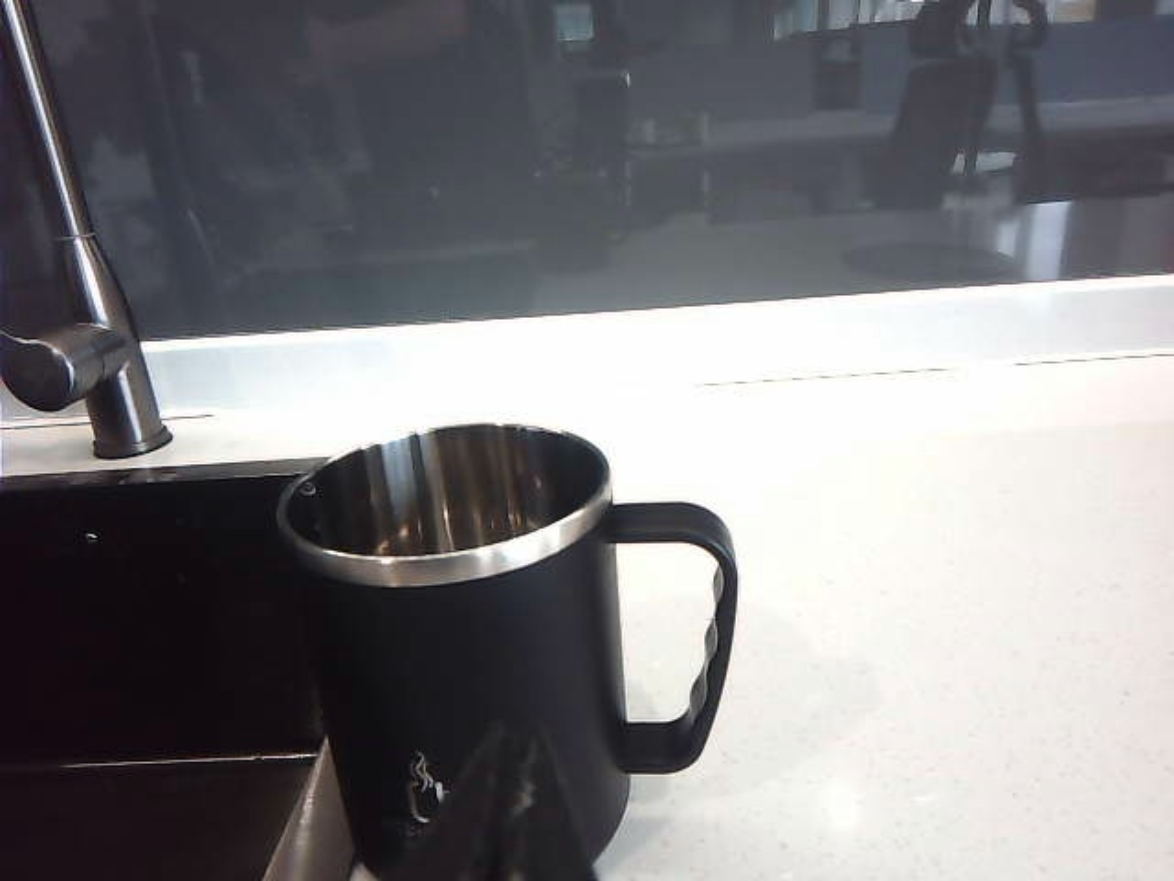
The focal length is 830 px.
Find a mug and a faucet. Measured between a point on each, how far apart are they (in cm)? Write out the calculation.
Mug: at (446, 586), depth ≈ 18.2 cm
Faucet: at (87, 358), depth ≈ 50.6 cm
Offset across the image ≈ 28.6 cm
Depth offset = 50.6 - 18.2 = 32.4 cm
Straight-line distance = sqrt(offset across the image^2 + depth offset^2) = sqrt(28.6^2 + 32.4^2) = 43.2 cm
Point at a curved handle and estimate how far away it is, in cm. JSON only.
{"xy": [657, 747], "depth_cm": 24.3}
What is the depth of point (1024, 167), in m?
0.579
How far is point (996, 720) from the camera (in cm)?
28.1
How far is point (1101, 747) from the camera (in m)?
0.266
